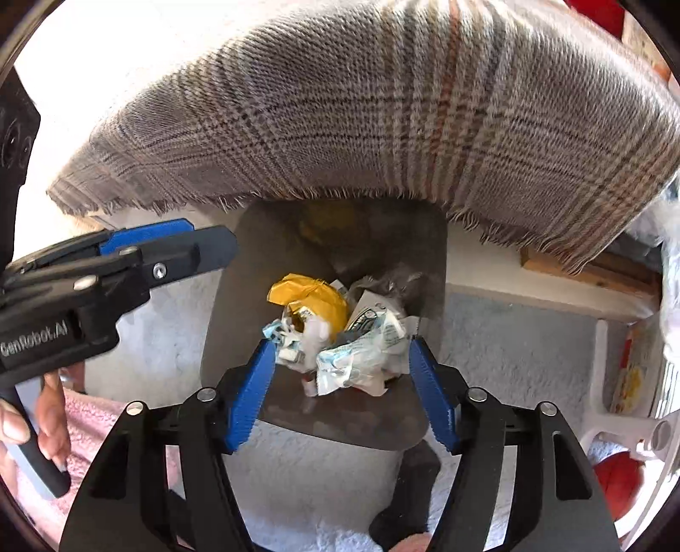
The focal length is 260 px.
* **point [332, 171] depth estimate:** 16.9 cm
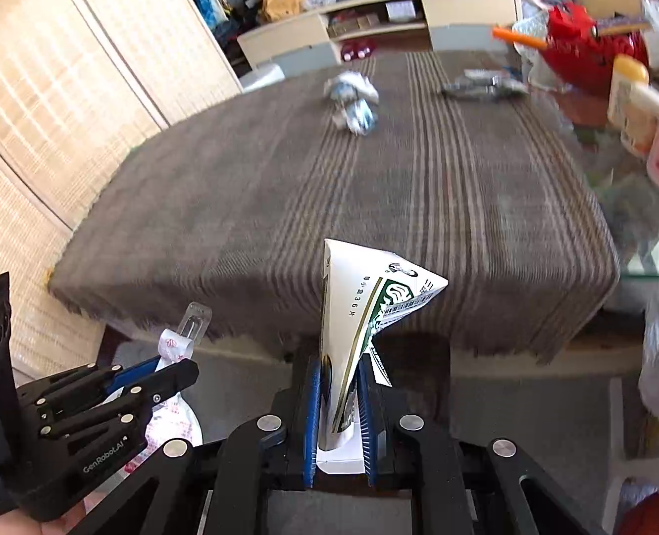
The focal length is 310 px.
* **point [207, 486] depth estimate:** 5.8 cm
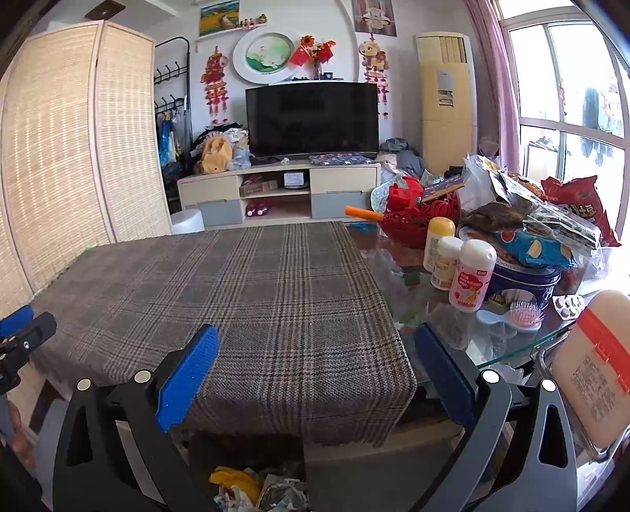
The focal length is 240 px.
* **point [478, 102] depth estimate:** 130.8 cm
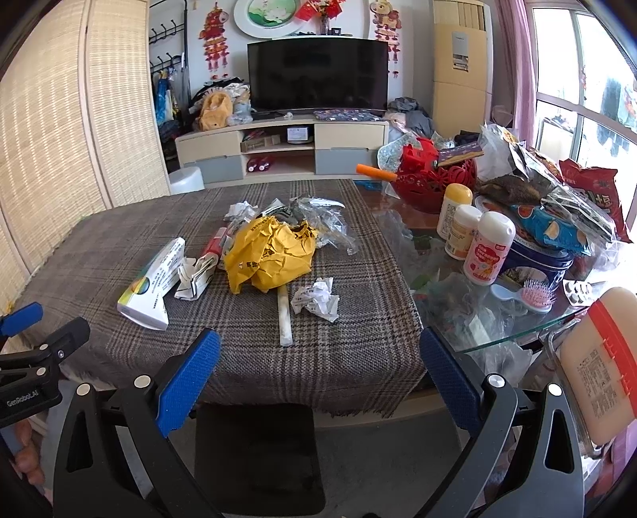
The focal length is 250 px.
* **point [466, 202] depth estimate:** 35.5 cm
